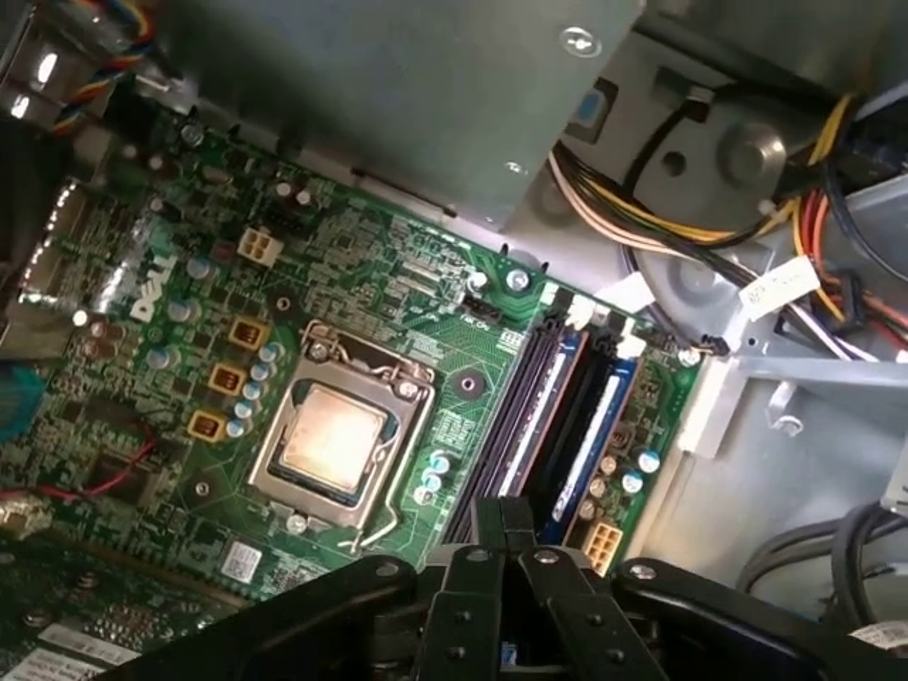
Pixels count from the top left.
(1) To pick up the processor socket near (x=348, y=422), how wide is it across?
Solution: I'd put it at 5.0 centimetres.
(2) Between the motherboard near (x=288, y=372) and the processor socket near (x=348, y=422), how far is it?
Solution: About 2.8 centimetres.
